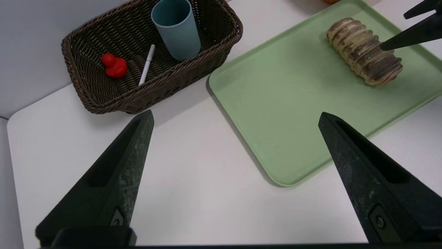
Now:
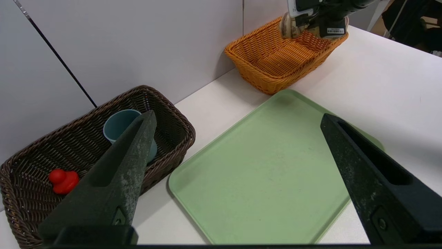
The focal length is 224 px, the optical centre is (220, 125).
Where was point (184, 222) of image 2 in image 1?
[220, 118]
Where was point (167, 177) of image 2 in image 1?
[208, 75]
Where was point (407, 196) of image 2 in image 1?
on the gripper
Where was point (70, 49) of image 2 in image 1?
out of view
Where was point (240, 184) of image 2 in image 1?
[279, 91]
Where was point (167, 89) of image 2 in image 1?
out of view
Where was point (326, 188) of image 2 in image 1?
[370, 109]
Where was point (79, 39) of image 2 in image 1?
out of view
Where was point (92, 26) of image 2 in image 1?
out of view
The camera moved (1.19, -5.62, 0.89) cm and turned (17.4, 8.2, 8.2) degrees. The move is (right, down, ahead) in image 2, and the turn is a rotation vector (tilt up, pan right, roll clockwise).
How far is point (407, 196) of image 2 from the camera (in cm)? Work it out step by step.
In image 1: it moves with the camera, so can't triangulate
Estimated depth ≈ 7.0 cm
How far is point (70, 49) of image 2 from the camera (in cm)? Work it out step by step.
In image 1: out of view, so can't triangulate
Estimated depth ≈ 35.4 cm
